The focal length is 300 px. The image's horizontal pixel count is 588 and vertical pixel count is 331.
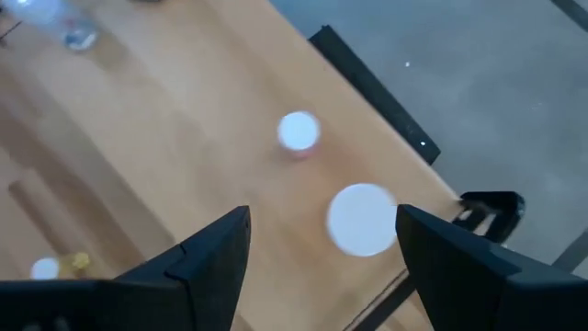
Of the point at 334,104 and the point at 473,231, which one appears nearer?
the point at 473,231

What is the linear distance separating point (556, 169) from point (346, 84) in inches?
54.89

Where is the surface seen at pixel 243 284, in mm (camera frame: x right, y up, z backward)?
(-47, -99, -249)

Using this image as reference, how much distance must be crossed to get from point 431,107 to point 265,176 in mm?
1186

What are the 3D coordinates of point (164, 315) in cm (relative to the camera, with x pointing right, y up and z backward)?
(-2.3, -2.6, -5.1)

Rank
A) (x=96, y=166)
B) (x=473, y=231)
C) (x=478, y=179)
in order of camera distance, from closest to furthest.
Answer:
(x=473, y=231) < (x=96, y=166) < (x=478, y=179)

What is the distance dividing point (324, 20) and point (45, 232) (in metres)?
1.265

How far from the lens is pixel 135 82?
10.57 inches

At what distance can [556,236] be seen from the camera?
1.184 m

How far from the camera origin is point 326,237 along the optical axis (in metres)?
0.252

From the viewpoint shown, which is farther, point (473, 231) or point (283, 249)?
point (283, 249)

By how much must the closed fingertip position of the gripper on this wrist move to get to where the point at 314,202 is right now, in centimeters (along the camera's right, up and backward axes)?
(0.2, -1.3, -14.6)

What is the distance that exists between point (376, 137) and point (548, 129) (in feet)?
4.557

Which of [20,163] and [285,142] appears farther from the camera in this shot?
[20,163]

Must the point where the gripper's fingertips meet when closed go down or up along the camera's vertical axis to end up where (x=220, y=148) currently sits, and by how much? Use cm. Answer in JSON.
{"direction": "up", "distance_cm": 3.4}

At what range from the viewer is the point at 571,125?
1.241 meters

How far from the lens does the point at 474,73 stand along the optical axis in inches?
50.07

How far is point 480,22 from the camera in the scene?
1299 mm

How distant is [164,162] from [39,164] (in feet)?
0.956

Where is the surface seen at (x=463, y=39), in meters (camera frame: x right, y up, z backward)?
(0.711, 0.550, -1.291)

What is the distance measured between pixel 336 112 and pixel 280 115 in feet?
0.162

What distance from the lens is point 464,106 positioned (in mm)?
1254

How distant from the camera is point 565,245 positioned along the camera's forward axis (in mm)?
1181

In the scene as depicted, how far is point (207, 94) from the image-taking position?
266 millimetres

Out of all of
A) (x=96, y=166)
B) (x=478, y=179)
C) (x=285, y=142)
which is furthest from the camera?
(x=478, y=179)

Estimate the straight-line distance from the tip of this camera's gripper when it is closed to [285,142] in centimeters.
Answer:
9.8

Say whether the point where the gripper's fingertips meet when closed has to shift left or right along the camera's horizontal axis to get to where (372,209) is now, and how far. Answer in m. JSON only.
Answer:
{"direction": "right", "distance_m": 0.035}
